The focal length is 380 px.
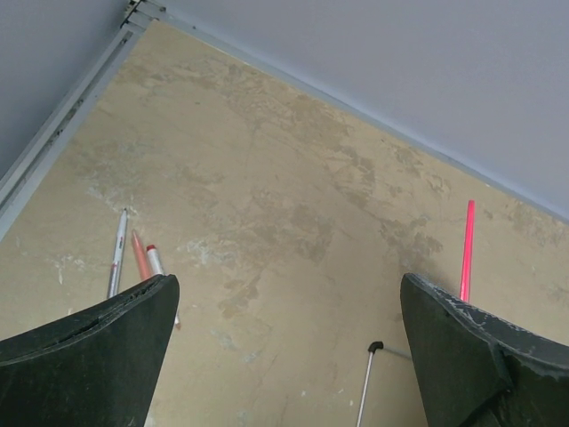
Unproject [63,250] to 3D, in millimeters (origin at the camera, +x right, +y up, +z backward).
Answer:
(-268, -45, -478)

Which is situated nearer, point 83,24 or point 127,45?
point 83,24

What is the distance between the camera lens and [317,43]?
0.634m

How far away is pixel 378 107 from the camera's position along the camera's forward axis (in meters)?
0.709

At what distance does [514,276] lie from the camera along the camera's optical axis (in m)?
0.692

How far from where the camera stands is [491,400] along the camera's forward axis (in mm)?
74

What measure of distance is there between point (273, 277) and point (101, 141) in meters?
0.304

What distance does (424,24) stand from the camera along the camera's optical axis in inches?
21.71

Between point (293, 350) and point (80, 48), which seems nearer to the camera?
point (293, 350)

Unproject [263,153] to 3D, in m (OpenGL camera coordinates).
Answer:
(-0.033, 0.096, -0.617)

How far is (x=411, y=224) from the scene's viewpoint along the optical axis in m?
0.659

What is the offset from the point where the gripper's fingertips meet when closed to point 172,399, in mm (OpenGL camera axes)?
(-133, -193, -306)

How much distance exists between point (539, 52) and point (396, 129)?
0.853 ft

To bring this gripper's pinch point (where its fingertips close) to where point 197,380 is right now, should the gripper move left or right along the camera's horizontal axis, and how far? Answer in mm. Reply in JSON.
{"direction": "left", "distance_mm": 107}

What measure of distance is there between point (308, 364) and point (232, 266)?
0.554 ft

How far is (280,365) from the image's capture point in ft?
1.658

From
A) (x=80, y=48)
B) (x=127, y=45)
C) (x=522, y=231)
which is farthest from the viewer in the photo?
(x=522, y=231)

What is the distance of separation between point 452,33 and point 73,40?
1.788ft

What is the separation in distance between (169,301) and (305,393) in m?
0.422

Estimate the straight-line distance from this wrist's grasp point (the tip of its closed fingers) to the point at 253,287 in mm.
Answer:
394

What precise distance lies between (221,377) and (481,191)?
599 millimetres

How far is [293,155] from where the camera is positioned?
0.634m

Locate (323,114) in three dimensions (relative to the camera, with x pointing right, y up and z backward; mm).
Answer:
(70, 178, -686)

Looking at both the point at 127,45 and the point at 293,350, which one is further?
the point at 127,45

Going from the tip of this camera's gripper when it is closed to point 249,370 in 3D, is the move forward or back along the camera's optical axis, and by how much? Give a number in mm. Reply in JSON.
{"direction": "forward", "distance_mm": 344}

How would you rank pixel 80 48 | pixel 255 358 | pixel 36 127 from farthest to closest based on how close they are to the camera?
pixel 80 48 > pixel 36 127 > pixel 255 358

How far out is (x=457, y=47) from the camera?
0.566 meters
